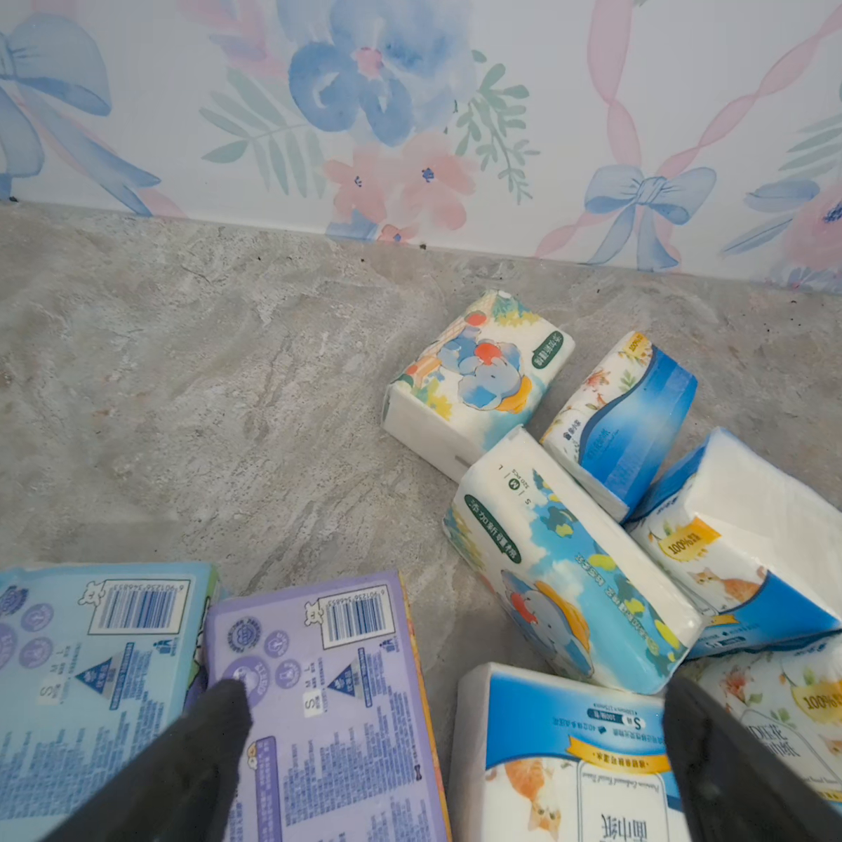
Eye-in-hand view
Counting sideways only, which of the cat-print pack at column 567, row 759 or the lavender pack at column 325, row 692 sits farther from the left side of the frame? the cat-print pack
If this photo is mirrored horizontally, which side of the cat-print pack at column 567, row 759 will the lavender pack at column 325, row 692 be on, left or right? right
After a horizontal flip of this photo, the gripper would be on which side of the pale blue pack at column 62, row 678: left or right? left
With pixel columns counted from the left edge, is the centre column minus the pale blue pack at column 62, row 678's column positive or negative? positive
